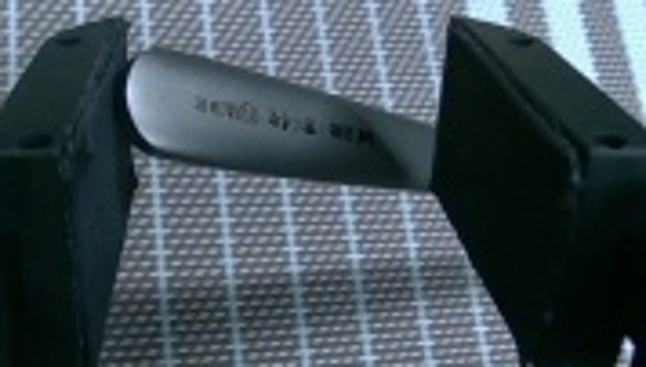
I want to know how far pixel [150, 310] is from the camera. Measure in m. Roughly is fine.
Close to 0.13 m.
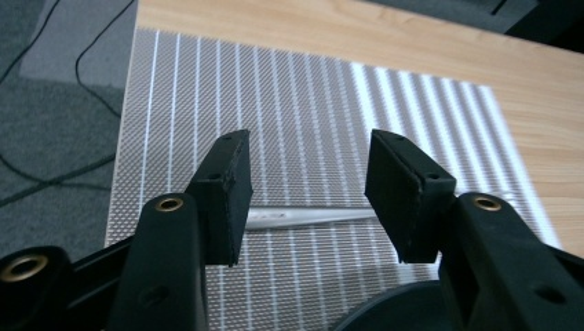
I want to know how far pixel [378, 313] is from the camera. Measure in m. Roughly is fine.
Close to 0.14 m.
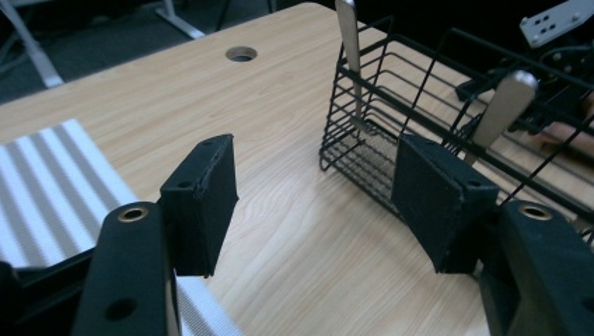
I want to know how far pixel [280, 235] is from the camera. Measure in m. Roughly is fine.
Close to 0.27 m.
